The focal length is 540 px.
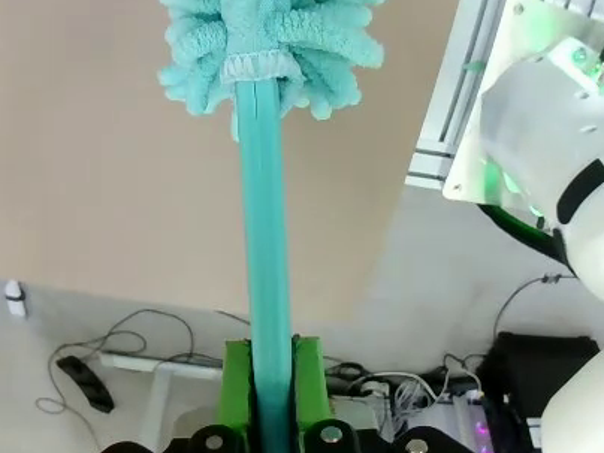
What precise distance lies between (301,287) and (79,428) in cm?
223.5

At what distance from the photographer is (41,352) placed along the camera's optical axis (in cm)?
194.1

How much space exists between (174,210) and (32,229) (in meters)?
0.139

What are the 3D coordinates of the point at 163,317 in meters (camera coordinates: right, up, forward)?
(-0.472, -0.317, 1.812)

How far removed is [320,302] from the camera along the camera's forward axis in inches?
20.30

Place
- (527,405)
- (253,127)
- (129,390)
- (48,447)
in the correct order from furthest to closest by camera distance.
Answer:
(48,447) > (129,390) > (527,405) > (253,127)

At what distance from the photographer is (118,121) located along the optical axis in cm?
39.0

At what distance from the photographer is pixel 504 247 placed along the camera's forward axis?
162.7 cm

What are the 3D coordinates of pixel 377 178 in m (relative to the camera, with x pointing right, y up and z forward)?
(0.061, 0.038, 0.431)

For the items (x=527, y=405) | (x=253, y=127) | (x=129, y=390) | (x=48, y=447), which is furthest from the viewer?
(x=48, y=447)

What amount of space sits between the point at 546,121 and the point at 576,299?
1601 millimetres

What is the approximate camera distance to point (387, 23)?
353 millimetres

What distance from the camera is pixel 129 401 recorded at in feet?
6.959

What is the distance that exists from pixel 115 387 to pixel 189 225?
187.0 centimetres

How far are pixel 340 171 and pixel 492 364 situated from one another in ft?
5.507

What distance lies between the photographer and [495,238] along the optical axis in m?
1.606

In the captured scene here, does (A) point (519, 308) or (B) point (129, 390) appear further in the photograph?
(B) point (129, 390)

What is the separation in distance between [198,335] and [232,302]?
1433mm

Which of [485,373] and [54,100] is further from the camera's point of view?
[485,373]

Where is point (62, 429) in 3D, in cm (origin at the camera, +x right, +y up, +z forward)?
(-112.7, -98.9, 230.2)

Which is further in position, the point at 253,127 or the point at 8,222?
the point at 8,222

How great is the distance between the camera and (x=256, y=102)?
0.386 feet

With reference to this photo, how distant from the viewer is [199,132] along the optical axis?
0.399 meters
